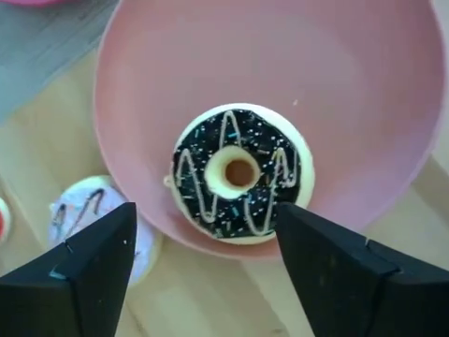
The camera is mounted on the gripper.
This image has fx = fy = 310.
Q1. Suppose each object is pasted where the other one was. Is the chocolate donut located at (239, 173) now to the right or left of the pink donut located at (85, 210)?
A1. Left.

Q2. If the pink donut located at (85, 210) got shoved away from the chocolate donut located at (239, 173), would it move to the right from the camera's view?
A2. No.

